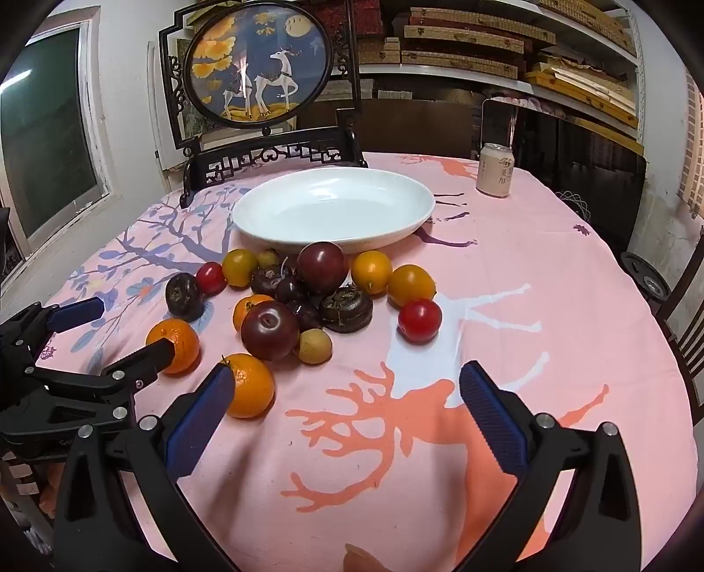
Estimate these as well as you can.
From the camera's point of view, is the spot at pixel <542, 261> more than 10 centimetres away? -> yep
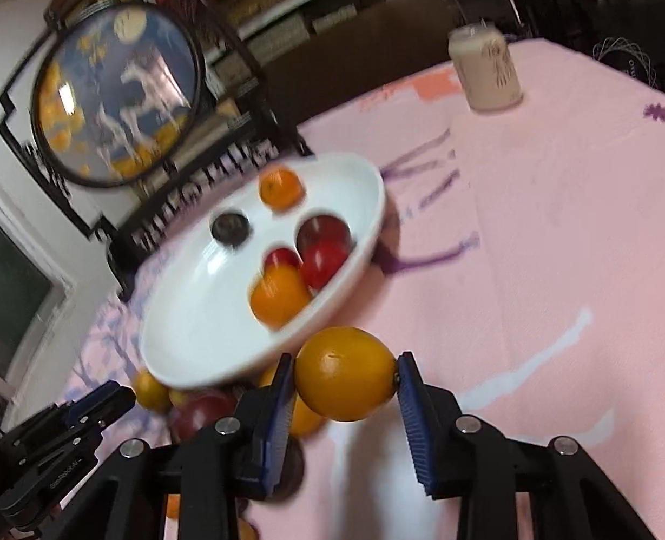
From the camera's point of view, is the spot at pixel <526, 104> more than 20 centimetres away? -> yep
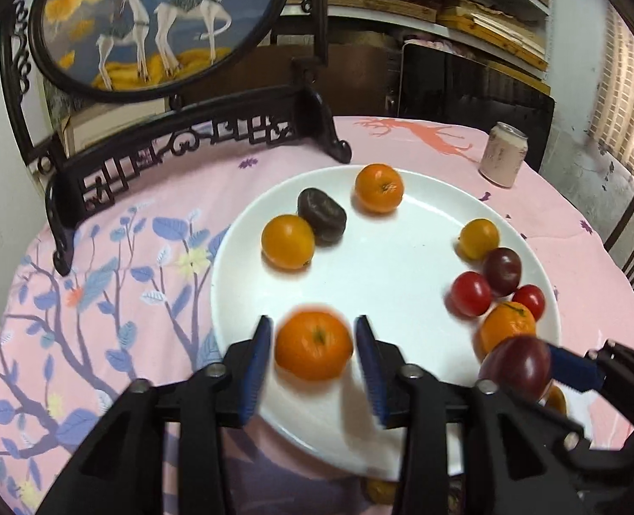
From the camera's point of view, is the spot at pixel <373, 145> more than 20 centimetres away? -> yep
